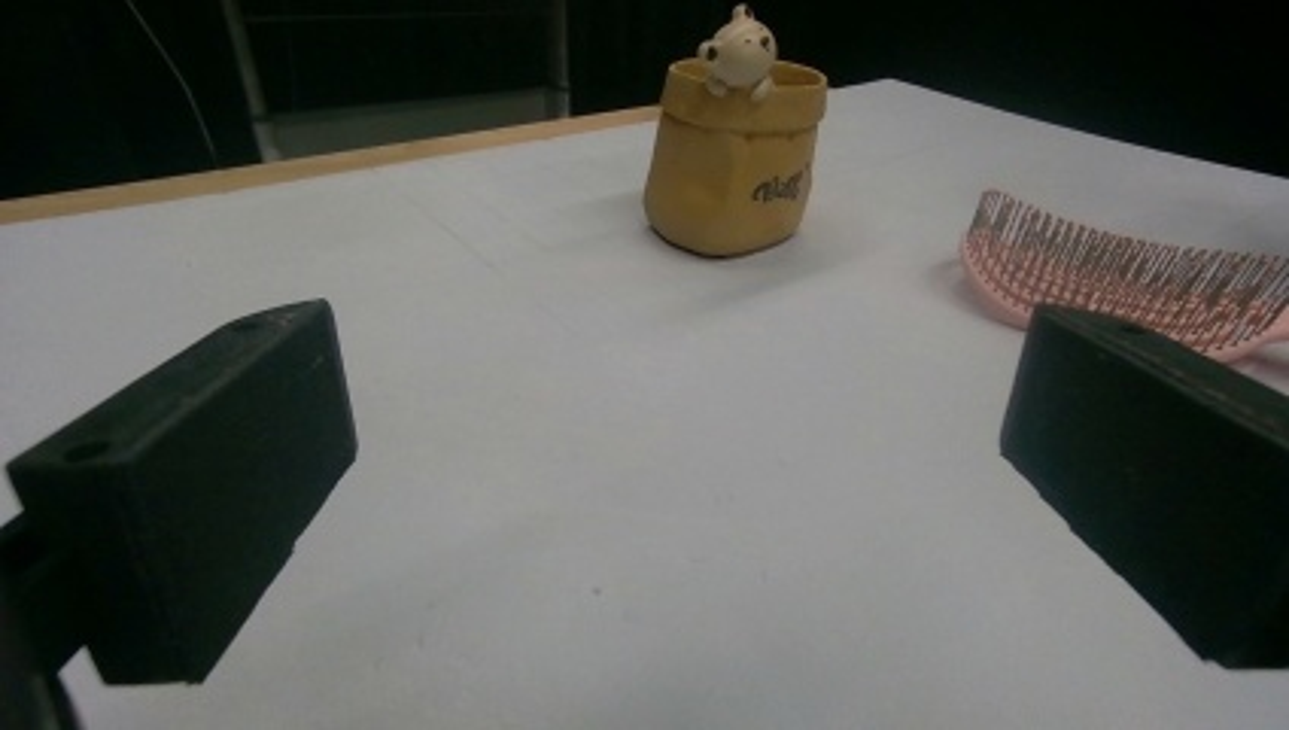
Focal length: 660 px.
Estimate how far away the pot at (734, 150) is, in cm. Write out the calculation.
True size ≈ 7.4 cm
Edge pixels: (715, 258), (744, 93)
Apparent size = √((744 - 715)² + (258 - 93)²) = 168 px
Depth = focal length × true size / apparent size = 660 × 7.4 / 168 = 29.1 cm
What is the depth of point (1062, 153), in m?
0.507
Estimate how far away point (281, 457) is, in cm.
7.0
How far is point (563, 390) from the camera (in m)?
0.231
